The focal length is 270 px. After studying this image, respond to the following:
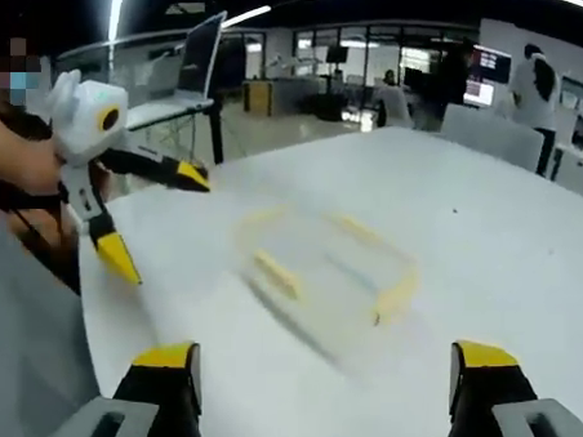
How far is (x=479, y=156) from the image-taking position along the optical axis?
2.593 feet

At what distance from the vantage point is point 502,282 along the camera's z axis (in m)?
0.282

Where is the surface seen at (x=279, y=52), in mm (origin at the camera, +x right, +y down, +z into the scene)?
(-329, -3290, 4703)

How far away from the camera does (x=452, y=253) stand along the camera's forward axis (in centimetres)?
34.7

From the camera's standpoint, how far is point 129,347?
8.94 inches

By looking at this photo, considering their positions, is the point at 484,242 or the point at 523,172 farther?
the point at 523,172

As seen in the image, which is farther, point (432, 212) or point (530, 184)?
point (530, 184)

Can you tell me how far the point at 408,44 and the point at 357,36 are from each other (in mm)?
950

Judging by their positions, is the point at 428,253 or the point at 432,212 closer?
the point at 428,253

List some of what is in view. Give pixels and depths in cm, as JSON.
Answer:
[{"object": "container", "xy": [325, 268], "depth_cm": 33.4}]

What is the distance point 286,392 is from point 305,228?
253mm

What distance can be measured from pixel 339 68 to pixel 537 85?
11.548ft

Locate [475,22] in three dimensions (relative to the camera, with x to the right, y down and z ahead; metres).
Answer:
(2.898, -3.283, 2.843)

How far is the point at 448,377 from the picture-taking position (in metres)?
0.191

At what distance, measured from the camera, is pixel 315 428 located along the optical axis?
0.551 feet

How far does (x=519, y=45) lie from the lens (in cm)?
253.2

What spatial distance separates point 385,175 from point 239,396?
0.536m

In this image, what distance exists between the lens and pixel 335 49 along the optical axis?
401.2 centimetres
